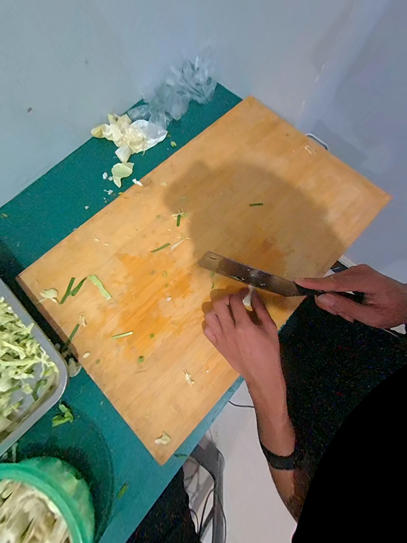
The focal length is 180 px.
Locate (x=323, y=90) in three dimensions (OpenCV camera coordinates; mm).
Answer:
(351, -528, 521)

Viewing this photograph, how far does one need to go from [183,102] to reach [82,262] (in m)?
0.416

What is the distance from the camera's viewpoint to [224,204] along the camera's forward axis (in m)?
0.375

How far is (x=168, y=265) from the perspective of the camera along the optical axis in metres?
0.342

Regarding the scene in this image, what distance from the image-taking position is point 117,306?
0.325 m

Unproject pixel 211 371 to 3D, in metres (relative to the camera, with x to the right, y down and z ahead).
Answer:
(0.013, 0.170, 0.302)

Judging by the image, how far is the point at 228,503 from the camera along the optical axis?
75.9 cm

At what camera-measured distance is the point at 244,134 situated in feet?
1.362

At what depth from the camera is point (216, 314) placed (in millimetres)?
290

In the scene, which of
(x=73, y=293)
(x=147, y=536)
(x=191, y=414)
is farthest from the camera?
(x=147, y=536)

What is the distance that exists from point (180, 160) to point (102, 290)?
32.4 centimetres

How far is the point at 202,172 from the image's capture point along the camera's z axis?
1.287 feet

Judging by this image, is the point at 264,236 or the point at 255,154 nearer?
the point at 264,236

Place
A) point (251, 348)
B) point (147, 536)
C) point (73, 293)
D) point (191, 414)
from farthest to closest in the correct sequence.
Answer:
point (147, 536) → point (73, 293) → point (191, 414) → point (251, 348)

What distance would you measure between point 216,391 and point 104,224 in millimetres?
370

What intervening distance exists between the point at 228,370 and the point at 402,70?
2.311 ft

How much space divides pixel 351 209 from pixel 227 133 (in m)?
0.324

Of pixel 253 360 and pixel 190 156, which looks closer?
pixel 253 360

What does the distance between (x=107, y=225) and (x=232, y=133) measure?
35.2 cm

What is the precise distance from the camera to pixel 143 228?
358 millimetres

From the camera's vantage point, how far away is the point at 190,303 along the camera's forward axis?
0.327 meters

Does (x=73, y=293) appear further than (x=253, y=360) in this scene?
Yes

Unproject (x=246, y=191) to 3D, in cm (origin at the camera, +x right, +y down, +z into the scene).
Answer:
(9.3, -17.1, 38.2)
